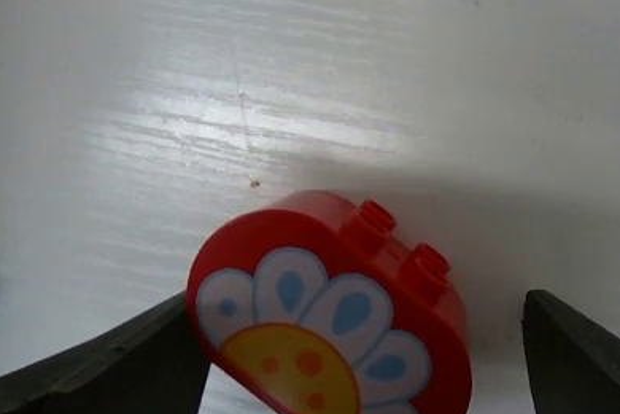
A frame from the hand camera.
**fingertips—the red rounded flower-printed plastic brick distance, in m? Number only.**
0.027

